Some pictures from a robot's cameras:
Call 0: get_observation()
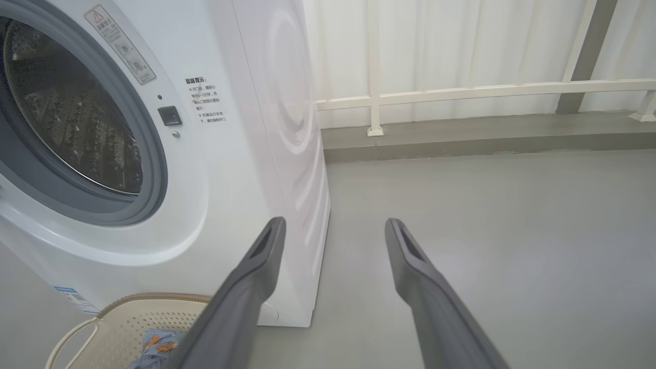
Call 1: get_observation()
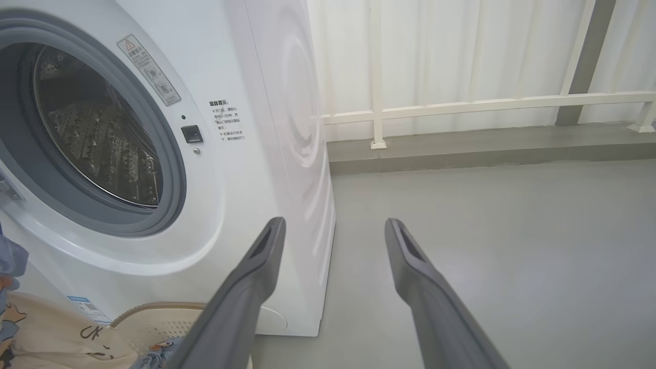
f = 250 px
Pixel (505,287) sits 0.588 meters from the camera.
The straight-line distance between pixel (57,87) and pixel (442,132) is 1.400 meters.
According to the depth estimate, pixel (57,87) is 0.460 meters from the camera.
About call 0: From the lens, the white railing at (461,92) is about 1.067 meters away.
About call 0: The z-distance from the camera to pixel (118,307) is 0.490 meters.
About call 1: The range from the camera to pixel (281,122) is 0.363 meters.
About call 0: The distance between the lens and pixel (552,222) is 0.695 meters.
